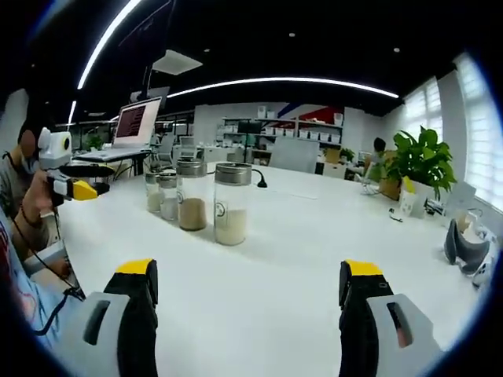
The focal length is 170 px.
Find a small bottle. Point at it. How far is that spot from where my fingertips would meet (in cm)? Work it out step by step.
Where the fingertips would meet: at (264, 256), depth: about 12.8 cm
Small bottle: at (233, 177), depth: about 23.2 cm
Forward = object depth - fingertip depth = 23.2 - 12.8 = 10.4 cm
Right of the fingertips: about -3.5 cm
Down from the fingertips: about -7.1 cm
Straight-line distance = sqrt(forward^2 + right^2 + down^2) = sqrt(10.4^2 + (-3.5)^2 + (-7.1)^2) = 13.1 cm
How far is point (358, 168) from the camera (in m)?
2.449
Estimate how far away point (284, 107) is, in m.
4.961
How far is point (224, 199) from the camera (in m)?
0.239
